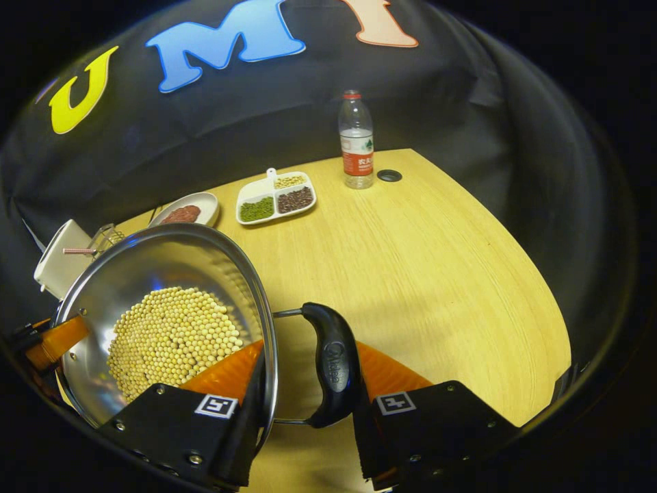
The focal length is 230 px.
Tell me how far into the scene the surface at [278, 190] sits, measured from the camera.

approx. 433 mm

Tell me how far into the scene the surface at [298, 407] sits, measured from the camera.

approx. 169 mm

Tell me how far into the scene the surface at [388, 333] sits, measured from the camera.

approx. 227 mm

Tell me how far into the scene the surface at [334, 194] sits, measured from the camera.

approx. 431 mm

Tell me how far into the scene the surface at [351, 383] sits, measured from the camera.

approx. 84 mm

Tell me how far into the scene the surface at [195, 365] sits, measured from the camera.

approx. 136 mm

